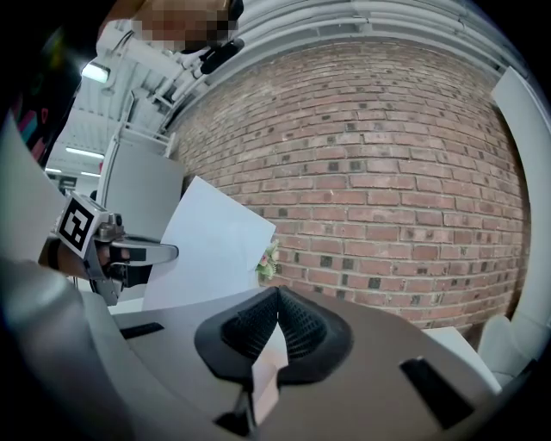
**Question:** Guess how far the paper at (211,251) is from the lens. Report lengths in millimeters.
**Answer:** That's 223mm.

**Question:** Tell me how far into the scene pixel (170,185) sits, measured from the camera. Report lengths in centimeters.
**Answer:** About 78.0cm.

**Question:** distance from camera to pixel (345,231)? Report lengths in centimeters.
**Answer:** The camera is 43.4cm from pixel (345,231).

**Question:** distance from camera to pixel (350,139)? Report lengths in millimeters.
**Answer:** It's roughly 437mm from the lens.

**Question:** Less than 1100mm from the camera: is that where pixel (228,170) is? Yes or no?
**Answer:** Yes

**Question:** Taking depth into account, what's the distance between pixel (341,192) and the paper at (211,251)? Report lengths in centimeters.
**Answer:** Approximately 45.3cm.

